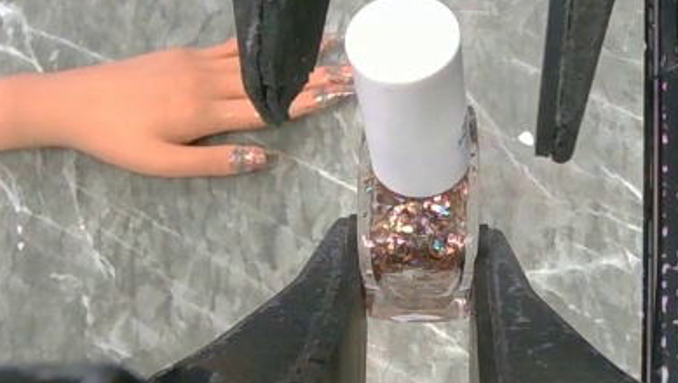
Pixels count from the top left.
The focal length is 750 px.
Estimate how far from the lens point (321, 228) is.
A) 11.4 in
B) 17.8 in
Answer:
B)
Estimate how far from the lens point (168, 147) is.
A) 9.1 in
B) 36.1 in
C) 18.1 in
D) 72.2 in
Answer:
C)
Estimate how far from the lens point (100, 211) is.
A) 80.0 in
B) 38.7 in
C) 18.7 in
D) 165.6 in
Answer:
C)
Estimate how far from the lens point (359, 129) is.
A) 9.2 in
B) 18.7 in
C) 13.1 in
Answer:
B)
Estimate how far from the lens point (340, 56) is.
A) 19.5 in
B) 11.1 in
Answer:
A)
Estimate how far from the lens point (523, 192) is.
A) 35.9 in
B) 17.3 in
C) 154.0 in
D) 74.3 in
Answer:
B)
